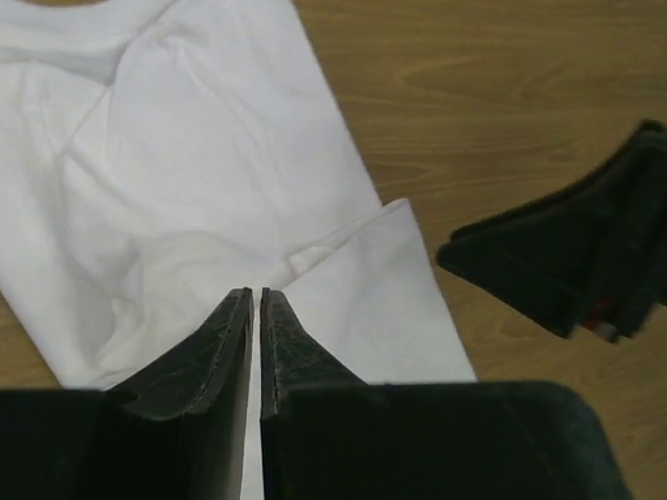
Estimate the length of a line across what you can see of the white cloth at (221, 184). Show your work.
Real size ~ 23.9 cm
Endpoints: (7, 298), (343, 121)
Size in pixels = sqrt((343 - 7)**2 + (298 - 121)**2) = 380 px
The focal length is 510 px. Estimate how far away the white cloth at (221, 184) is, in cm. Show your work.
Distance from the camera = focal length * real size / size in pixels = 510 * 23.9 / 380 = 32.1 cm
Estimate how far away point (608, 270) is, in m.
0.227
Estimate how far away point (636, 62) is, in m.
0.542
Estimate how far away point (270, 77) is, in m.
0.335
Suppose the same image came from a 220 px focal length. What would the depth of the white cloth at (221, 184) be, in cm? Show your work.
Distance from the camera = focal length * real size / size in pixels = 220 * 23.9 / 380 = 13.8 cm
